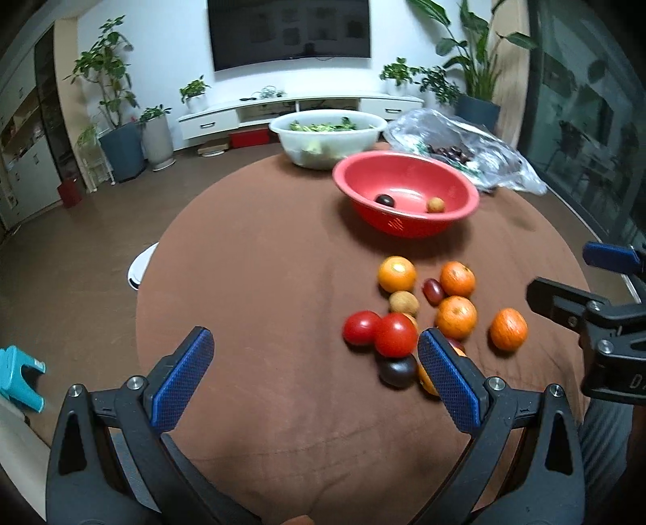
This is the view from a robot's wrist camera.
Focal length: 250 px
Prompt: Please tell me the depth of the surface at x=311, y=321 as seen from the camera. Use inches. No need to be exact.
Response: 9 in

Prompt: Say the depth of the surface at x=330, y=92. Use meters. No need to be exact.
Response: 1.74 m

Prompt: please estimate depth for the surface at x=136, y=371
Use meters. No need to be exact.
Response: 0.65 m

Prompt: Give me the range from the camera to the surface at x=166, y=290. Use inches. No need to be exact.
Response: 10 in

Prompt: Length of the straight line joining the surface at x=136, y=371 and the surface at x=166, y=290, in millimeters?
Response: 711 mm

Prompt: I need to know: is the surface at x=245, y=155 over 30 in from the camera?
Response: Yes

